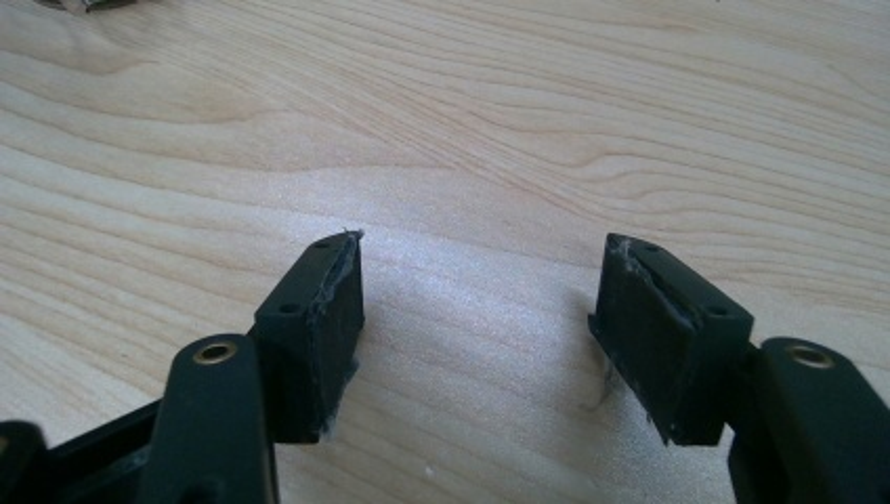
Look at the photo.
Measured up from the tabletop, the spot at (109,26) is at 0.000 m.
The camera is 0.103 m above the tabletop.
